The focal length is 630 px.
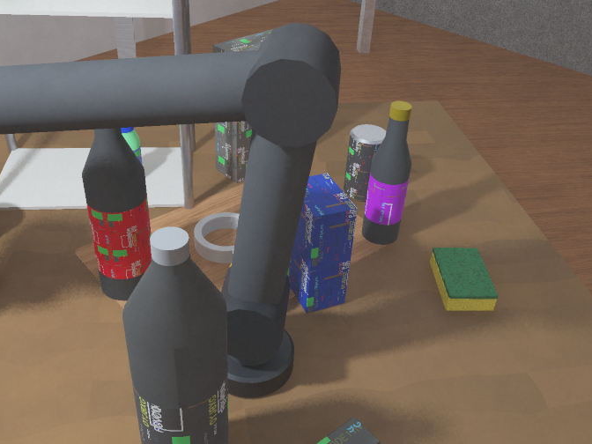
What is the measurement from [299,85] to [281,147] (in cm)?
7.0

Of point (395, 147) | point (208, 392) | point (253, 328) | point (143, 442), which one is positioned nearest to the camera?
point (208, 392)

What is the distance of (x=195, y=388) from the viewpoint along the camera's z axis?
545 millimetres

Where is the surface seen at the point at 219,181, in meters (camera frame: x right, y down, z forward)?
(-0.137, -0.072, 1.131)

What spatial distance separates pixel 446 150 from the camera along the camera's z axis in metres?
1.273

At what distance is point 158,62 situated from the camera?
0.553 meters

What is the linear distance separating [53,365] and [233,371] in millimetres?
229

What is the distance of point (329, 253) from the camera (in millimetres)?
822

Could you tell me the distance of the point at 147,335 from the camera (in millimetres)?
509

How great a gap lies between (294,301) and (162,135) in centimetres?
53.2

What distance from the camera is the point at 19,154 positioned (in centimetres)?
115.5

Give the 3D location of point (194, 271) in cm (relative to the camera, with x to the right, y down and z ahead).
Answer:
(-8.3, 4.1, 51.3)

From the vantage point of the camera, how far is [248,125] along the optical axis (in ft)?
3.546

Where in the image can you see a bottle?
[388, 180]

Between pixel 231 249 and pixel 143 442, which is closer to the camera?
pixel 143 442

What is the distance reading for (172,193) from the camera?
1.082 metres

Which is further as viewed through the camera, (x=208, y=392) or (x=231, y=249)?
(x=231, y=249)

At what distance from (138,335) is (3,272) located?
0.493 meters

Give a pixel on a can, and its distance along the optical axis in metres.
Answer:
(361, 159), 1.054 metres

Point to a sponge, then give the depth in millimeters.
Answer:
[462,279], 906 millimeters

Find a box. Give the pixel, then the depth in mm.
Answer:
(322, 245), 808 mm
